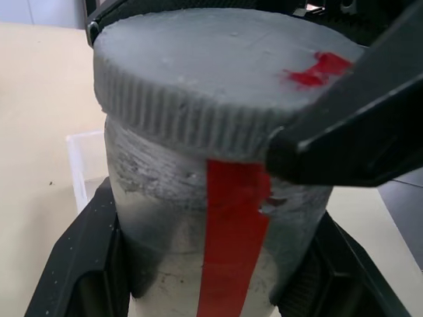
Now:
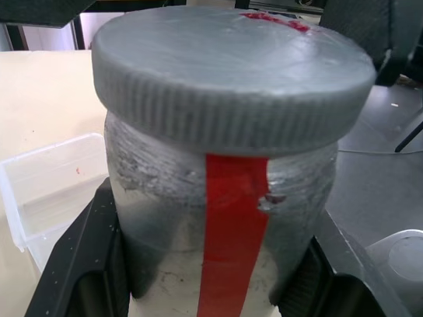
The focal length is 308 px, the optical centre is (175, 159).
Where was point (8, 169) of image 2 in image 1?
[78, 143]
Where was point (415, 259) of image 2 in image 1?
out of view
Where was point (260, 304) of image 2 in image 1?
on the gripper
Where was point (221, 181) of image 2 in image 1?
moved
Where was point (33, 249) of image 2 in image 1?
hidden
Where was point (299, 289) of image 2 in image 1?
on the gripper
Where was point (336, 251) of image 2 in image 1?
on the gripper
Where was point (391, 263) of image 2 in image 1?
out of view
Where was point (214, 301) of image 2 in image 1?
on the gripper
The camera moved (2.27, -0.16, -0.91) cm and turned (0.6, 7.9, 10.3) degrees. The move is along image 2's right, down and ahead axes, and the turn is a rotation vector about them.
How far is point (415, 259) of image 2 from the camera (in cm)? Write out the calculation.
In image 1: out of view, so can't triangulate
Estimated depth ~ 34.6 cm
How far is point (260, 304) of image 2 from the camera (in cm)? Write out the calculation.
In image 1: it moves with the camera, so can't triangulate
Estimated depth ~ 6.7 cm
